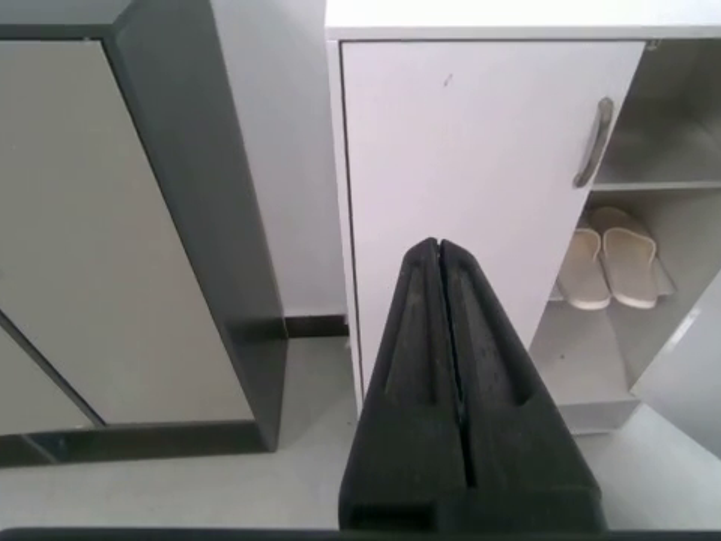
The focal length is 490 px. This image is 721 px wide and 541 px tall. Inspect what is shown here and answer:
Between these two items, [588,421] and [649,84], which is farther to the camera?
[588,421]

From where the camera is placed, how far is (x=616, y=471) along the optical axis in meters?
1.011

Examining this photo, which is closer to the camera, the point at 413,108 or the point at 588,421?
the point at 413,108

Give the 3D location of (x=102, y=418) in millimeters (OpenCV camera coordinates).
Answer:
(-459, 265, 920)

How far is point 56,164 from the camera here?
20.36 inches

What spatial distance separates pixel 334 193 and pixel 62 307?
47.4cm

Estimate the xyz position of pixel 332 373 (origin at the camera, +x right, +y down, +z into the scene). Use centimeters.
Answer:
(-6.6, 24.6, 118.9)

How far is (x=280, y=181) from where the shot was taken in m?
0.937

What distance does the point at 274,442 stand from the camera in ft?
3.468

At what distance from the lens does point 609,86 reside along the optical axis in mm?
461

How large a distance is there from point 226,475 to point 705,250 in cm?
98.5

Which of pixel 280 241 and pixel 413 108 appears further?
pixel 280 241

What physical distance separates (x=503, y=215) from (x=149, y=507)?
2.982 ft

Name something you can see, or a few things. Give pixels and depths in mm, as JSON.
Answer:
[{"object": "beige slippers", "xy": [613, 268], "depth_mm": 849}]

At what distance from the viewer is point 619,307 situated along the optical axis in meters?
1.013

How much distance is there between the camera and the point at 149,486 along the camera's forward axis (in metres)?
1.042

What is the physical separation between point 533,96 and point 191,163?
0.402 meters

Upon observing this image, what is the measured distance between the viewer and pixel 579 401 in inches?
37.68
